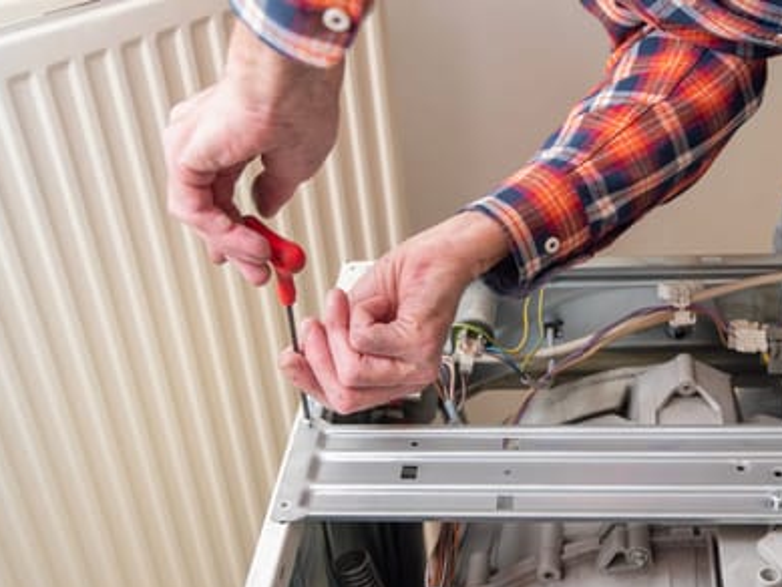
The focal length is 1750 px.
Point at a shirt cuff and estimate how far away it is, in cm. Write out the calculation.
Pixel: (535, 228)
Edges: (521, 294), (547, 165)
Span in the image = sqrt((547 - 521)^2 + (294 - 165)^2) = 132 px
True span ≈ 10.1 cm
Depth = focal length * true span / span in the image = 1750 * 10.1 / 132 = 133.9 cm
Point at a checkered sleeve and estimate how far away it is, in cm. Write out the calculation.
Pixel: (620, 153)
Edges: (487, 274), (732, 55)
Span in the image = sqrt((732 - 487)^2 + (274 - 55)^2) = 329 px
True span ≈ 26.2 cm
Depth = focal length * true span / span in the image = 1750 * 26.2 / 329 = 139.4 cm
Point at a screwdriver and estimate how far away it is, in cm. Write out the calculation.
Pixel: (284, 280)
Edges: (256, 218), (310, 419)
Span in the image = sqrt((310 - 256)^2 + (419 - 218)^2) = 208 px
True span ≈ 15.0 cm
Depth = focal length * true span / span in the image = 1750 * 15.0 / 208 = 126.2 cm
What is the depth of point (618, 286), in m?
1.486
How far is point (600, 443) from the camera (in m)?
1.290
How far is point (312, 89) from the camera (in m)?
1.178
